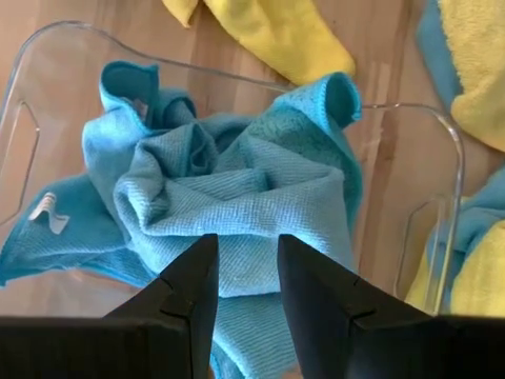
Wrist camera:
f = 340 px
Camera frame vertical offset sign from the gripper axis for the teal cloth seen at (x=430, y=37) = Up
Camera frame vertical offset sign from the gripper axis for the yellow towel seen at (x=278, y=27) = Up
the teal cloth seen at (x=430, y=37) left-right offset from the jaws = Right: 17 centimetres
fingertip-to-yellow towel seen at (x=278, y=27) lateral offset = Right: 4 centimetres
the yellow towel seen at (x=278, y=27) depth estimate = 28 centimetres
tool tip to the limp blue towel seen at (x=247, y=179) along axis = 9 centimetres
